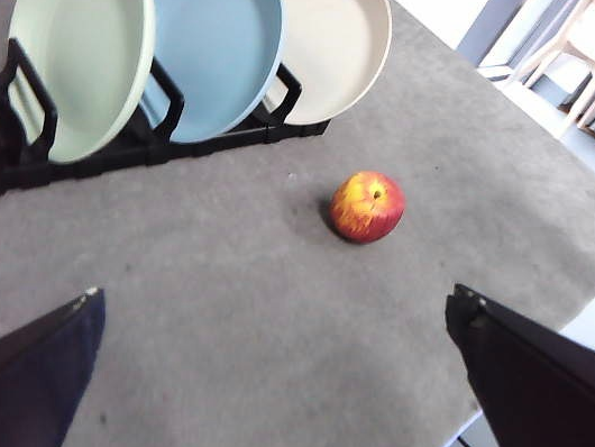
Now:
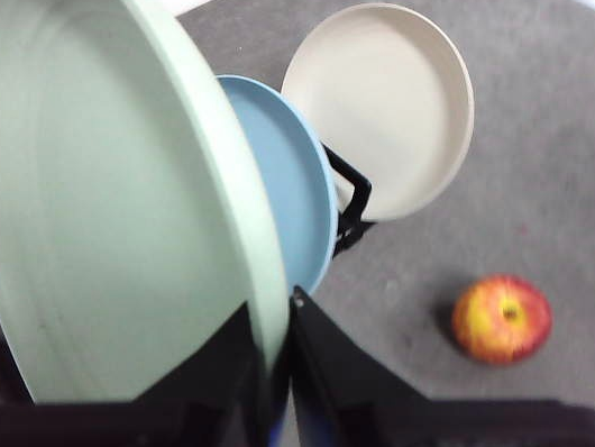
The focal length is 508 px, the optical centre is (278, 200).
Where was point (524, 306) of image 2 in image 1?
[388, 192]
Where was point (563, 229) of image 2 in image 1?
[426, 190]
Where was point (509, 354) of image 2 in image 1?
[369, 217]
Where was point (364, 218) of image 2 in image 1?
[286, 121]
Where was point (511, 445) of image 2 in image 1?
on the gripper
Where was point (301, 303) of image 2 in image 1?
on the gripper
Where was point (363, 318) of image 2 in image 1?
[265, 187]
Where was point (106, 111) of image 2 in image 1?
out of view
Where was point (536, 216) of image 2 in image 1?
[409, 176]
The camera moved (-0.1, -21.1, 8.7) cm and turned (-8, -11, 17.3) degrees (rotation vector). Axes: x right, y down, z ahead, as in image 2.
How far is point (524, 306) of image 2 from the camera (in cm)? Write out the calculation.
In image 1: (388, 192)
Lens distortion: small
Without the rotation = (388, 192) rotated by (8, 11, -17.3) degrees = (478, 68)
Parallax in y = 68 - 306 = -238 px
Pixels from centre = 68 - 200 = -132 px
Depth = (focal length × move down - pixels from centre × move ahead) / parallax = (508 × (-21.1) - (-132) × 8.7) / (-238) = (-10718.8 - (-1148.4)) / (-238) = -9570.4 / (-238) = 40.2 cm
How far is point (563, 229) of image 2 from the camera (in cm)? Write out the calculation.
In image 1: (426, 190)
Lens distortion: small
Without the rotation = (426, 190) rotated by (8, 11, -17.3) degrees = (520, 52)
Parallax in y = 52 - 229 = -177 px
Pixels from centre = 52 - 200 = -148 px
Depth = (focal length × move down - pixels from centre × move ahead) / parallax = (508 × (-21.1) - (-148) × 8.7) / (-177) = (-10718.8 - (-1287.6)) / (-177) = -9431.2 / (-177) = 53.3 cm
